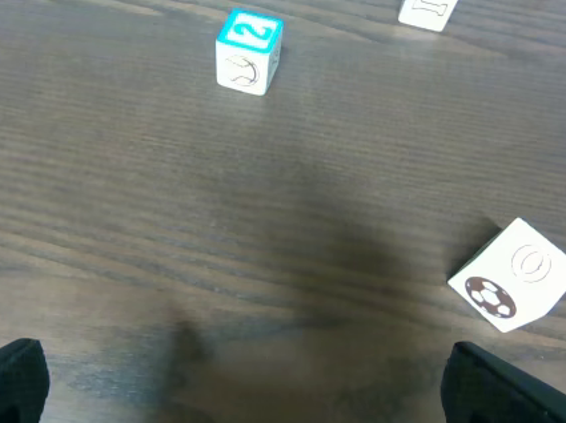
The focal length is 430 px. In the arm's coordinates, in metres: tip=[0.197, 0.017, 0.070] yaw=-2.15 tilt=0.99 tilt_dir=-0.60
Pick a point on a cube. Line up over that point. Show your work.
Cube: pixel (248, 41)
Spot straight below the gripper: (231, 406)
Error right in the picture ≈ 0.003 m
Error up in the picture ≈ 0.168 m
Picture right, in the arm's axes = (cos(yaw), sin(yaw)) = (cos(-2.15), sin(-2.15)) = (-0.547, -0.837)
Picture up, in the arm's axes = (-sin(yaw), cos(yaw)) = (0.837, -0.547)
Move = error right × picture right + error up × picture up = 0.003 × (-0.547, -0.837) + 0.168 × (0.837, -0.547) = (0.139, -0.094) m
Goal = tip + move = (0.197, 0.017) + (0.139, -0.094) = (0.336, -0.077) m
Distance to move = √(0.139² + (-0.094)²) = 0.168 m
Already lined up (within 0.02 m)? 0.168 ≥ 0.02, so no
